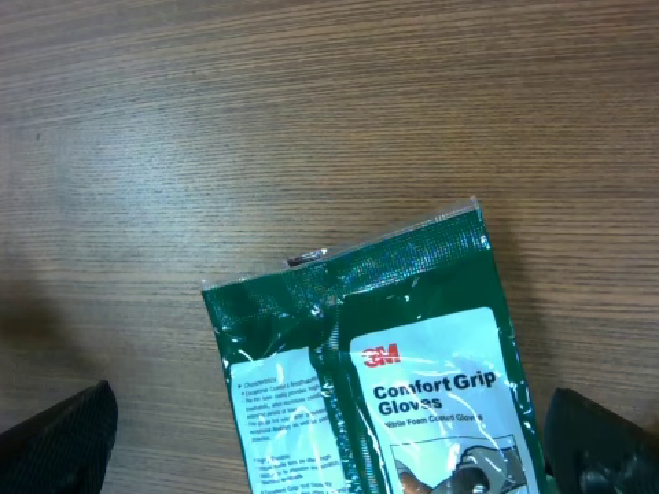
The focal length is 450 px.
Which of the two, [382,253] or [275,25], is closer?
[382,253]

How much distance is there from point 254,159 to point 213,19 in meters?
0.083

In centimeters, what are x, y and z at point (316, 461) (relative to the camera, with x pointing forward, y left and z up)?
(19.7, 0.6, -9.5)

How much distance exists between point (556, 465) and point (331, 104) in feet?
0.598

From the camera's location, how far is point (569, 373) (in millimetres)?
191

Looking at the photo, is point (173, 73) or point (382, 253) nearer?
point (382, 253)

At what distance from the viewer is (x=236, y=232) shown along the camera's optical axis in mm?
231

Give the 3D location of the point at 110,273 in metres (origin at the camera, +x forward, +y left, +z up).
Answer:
(0.248, 0.122, -0.015)

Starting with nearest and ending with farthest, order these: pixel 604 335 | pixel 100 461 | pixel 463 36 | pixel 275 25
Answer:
pixel 100 461 < pixel 604 335 < pixel 463 36 < pixel 275 25

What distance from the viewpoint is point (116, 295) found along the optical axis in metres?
0.246

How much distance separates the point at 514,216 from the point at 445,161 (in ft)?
0.131

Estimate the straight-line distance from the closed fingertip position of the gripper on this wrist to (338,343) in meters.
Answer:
0.100

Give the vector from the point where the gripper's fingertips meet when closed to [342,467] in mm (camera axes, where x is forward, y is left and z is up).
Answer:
(99, -6, -61)

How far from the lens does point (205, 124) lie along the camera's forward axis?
23.9 cm

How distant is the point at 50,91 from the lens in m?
0.266

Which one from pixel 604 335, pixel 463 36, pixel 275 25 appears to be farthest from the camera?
pixel 275 25

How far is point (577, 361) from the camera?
7.49 inches

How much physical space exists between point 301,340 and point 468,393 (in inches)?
2.96

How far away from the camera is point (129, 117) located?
25.1 centimetres

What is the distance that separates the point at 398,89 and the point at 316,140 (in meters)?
0.047

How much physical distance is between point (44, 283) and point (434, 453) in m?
0.232

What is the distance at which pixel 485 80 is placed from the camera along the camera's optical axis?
20.6cm

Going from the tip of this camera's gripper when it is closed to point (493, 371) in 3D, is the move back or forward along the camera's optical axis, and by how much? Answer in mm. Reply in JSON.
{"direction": "forward", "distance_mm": 76}

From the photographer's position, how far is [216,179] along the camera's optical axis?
0.773 ft

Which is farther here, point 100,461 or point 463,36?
point 463,36

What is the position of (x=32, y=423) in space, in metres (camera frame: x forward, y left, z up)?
(0.074, 0.050, -0.030)

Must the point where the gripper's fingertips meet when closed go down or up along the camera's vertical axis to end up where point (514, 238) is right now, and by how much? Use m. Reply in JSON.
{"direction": "up", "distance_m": 0.039}
